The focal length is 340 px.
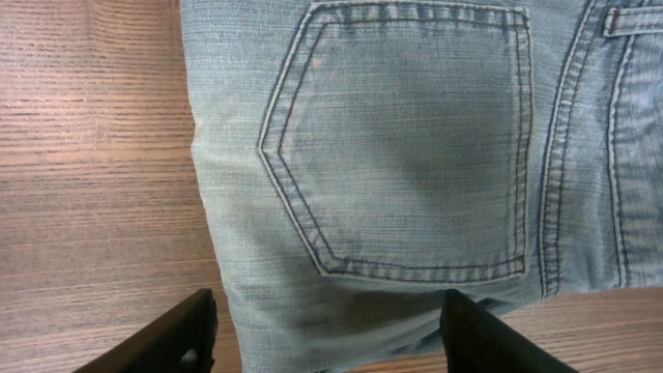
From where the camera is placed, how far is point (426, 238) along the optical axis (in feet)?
0.548

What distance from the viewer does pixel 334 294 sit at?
164mm

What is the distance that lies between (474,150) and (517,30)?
0.065 meters

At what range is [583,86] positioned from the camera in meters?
0.199

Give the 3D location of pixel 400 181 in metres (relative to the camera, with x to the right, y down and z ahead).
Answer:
(0.033, -0.003, 0.162)

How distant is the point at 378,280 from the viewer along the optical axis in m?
0.166

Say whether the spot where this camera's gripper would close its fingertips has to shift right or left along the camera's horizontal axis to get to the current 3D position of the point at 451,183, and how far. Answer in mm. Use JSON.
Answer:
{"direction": "right", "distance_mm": 60}

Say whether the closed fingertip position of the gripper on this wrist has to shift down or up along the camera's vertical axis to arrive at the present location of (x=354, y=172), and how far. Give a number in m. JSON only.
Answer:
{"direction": "up", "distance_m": 0.041}

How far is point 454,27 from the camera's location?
159 millimetres

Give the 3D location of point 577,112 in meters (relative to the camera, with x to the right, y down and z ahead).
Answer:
(0.148, -0.045, 0.201)

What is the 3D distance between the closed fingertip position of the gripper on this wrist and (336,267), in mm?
67

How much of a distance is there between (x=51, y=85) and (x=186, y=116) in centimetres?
6.0

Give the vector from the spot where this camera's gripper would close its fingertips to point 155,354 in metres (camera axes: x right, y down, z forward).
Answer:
(-0.033, -0.001, -0.031)

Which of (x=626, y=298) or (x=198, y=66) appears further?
(x=626, y=298)

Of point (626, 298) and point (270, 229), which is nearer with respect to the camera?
point (270, 229)

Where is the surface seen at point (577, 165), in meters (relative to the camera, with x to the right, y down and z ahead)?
(0.151, -0.014, 0.206)

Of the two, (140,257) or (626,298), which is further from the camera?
(626,298)

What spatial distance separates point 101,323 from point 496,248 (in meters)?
0.215

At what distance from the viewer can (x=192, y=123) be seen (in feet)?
0.562

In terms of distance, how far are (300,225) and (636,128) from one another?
225mm

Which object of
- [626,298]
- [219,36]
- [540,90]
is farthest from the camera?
[626,298]

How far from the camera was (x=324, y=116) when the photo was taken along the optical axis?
15.2 centimetres

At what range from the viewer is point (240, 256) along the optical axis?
0.509ft

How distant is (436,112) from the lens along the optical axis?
161 mm

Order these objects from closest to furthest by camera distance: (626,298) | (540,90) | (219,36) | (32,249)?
1. (219,36)
2. (32,249)
3. (540,90)
4. (626,298)

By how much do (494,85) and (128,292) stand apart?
0.219m

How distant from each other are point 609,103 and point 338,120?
0.178m
